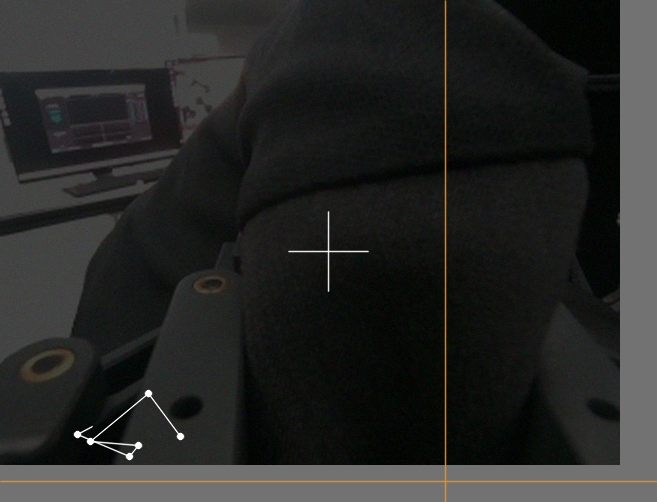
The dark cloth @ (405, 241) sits five centimetres from the camera.
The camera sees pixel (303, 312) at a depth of six centimetres.
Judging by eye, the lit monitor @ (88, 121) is one hundred fifty-nine centimetres from the camera.
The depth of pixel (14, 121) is one hundred forty-four centimetres.
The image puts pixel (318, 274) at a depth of six centimetres.
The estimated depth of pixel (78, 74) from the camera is one hundred fifty-three centimetres.
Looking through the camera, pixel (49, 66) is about one hundred forty-eight centimetres away.
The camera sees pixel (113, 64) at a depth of one hundred sixty centimetres.
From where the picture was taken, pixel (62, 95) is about one hundred fifty-one centimetres away.
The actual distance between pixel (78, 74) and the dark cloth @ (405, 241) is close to one hundred eighty-one centimetres.
